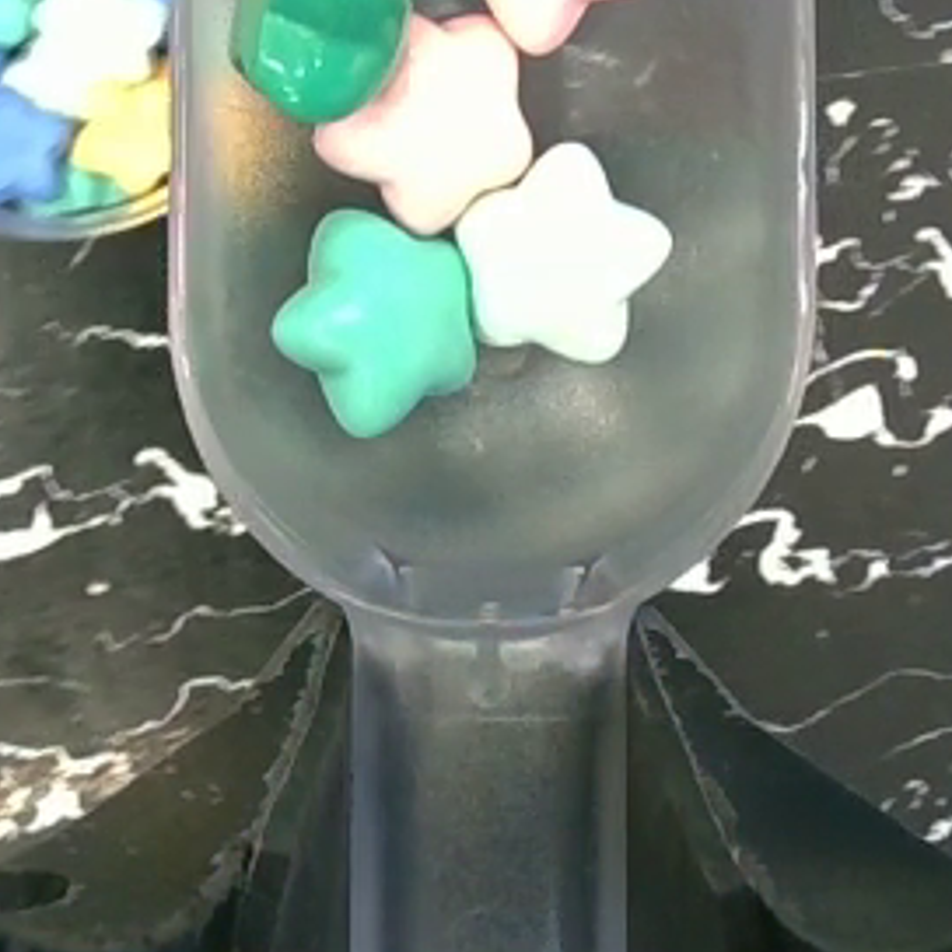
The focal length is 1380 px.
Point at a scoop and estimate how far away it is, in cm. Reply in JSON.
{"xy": [488, 540], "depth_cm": 11.9}
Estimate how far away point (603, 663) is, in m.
0.120
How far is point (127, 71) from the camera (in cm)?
26.3
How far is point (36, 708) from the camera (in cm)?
31.6
